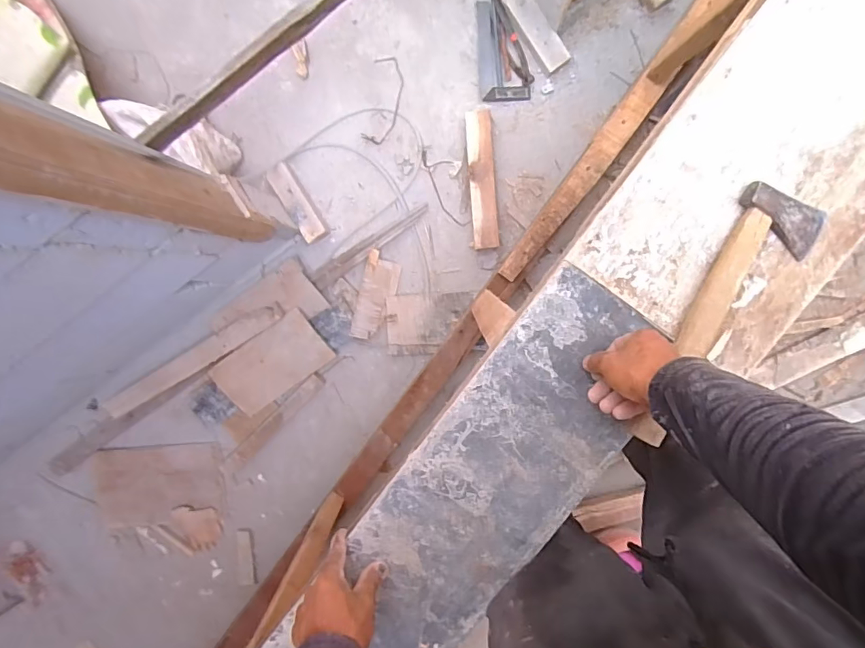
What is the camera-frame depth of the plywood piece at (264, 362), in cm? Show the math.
Opposite edges: (226, 396), (316, 331)
Real size across the line of sight ≈ 27.0 cm
Size in the image = √((316 − 226)² + (396 − 331)²) = 111 px
Focal length ≈ 480 px
Distance = focal length × real size / size in the image = 480 × 27.0 / 111 = 116.8 cm
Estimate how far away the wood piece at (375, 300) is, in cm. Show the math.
Opposite edges: (378, 250), (355, 338)
Real size across the line of sight ≈ 22.1 cm
Size in the image = √((378 − 355)² + (338 − 250)²) = 91 px
Distance = focal length × real size / size in the image = 480 × 22.1 / 91 = 116.6 cm
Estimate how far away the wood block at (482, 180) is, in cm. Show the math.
Opposite edges: (476, 109), (486, 249)
Real size across the line of sight ≈ 32.6 cm
Size in the image = √((486 − 476)² + (249 − 109)²) = 140 px
Distance = focal length × real size / size in the image = 480 × 32.6 / 140 = 111.8 cm
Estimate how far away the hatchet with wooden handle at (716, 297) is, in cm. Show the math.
Opposite edges: (781, 192), (658, 447)
Real size across the line of sight ≈ 31.8 cm
Size in the image = √((781 − 658)² + (447 − 192)²) = 283 px
Distance = focal length × real size / size in the image = 480 × 31.8 / 283 = 53.9 cm
